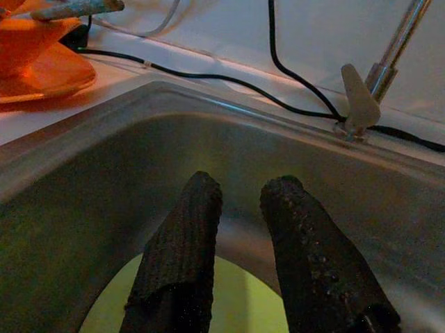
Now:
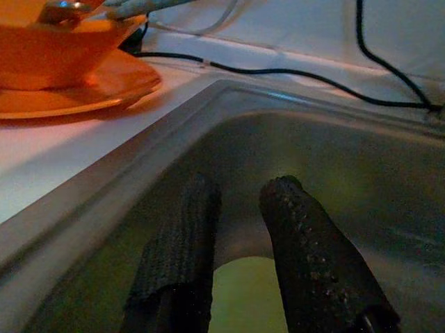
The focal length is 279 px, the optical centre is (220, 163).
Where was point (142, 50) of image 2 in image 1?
[88, 46]
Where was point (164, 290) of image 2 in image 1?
on the gripper
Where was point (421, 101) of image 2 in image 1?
[331, 112]
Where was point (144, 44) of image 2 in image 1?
[90, 40]
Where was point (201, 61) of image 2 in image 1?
[142, 62]
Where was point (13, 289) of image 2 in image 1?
out of view
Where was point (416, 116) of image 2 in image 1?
[328, 126]
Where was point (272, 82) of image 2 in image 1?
[206, 87]
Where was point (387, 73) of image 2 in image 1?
[303, 86]
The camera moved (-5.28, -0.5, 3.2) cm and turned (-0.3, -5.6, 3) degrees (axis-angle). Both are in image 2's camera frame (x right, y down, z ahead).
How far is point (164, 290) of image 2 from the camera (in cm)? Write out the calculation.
Same point in image 1: it moves with the camera, so can't triangulate
Estimated depth ~ 5.8 cm
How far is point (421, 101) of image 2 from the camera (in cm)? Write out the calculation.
Same point in image 1: (331, 112)
Lens distortion: small
With the camera's turn undone = (331, 112) rotated by (0.3, 5.6, -3) degrees = (361, 101)
Shift in x = 361 - 421 = -60 px
Pixels from centre = 361 - 220 = 141 px
Depth = (focal length * move right - pixels from centre * move ahead) / shift = (279 * (-5.28) - 141 * 3.2) / (-60) = (-1473.12 - 451.2) / (-60) = -1924.32 / (-60) = 32.1 cm
